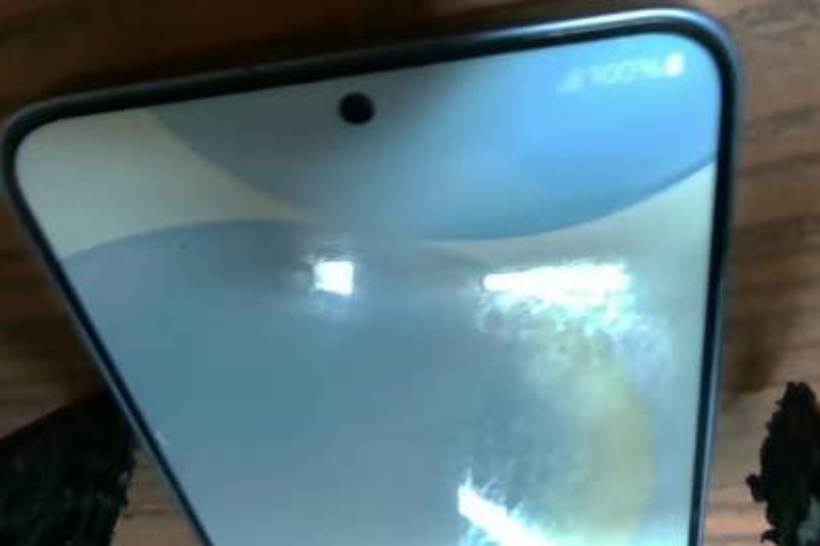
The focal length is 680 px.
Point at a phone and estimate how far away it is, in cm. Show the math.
Pixel: (380, 243)
Edges: (59, 286), (721, 286)
Apparent span = 721 − 59 = 662 px
Real span ≈ 7.5 cm
Distance from the camera = focal length × real span / apparent span = 680 × 7.5 / 662 = 7.7 cm
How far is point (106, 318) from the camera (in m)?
0.078
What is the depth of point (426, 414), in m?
0.086
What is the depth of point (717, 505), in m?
0.115
